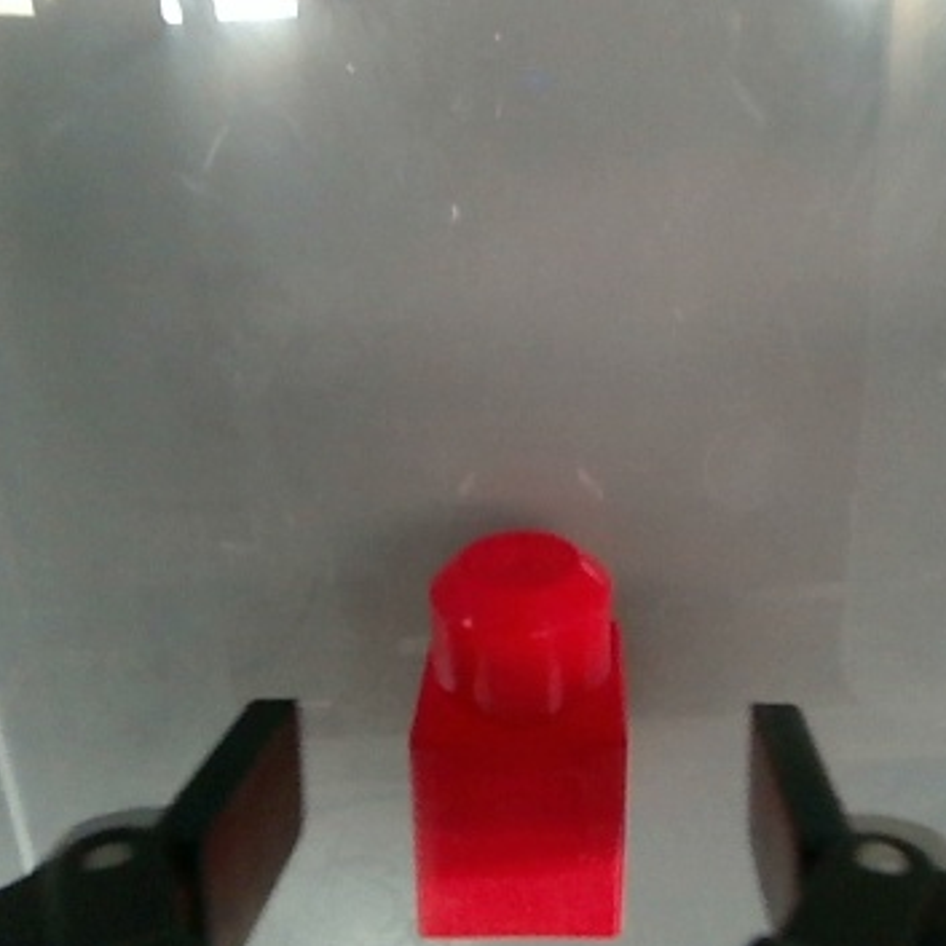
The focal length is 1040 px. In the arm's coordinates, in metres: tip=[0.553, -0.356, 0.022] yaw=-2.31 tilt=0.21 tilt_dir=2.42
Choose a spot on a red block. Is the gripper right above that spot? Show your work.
Red block: pixel (521, 703)
Where the gripper would land: (522, 787)
Gap right in the image ≈ 0.001 m
Gap up in the image ≈ 0.023 m
Image right, in the arm's axes = (cos(yaw), sin(yaw)) = (cos(-2.31), sin(-2.31)) = (-0.674, -0.739)
Image up, in the arm's axes = (-sin(yaw), cos(yaw)) = (0.739, -0.674)
Move = gap right · image right + gap up · image up = 0.001 · (-0.674, -0.739) + 0.023 · (0.739, -0.674) = (0.016, -0.016) m
New position = tip + move = (0.553, -0.356) + (0.016, -0.016) = (0.569, -0.372) m
Length of the move = √(0.016² + (-0.016)²) = 0.023 m
Lined up (within 0.02 m)? 0.023 ≥ 0.02, so no
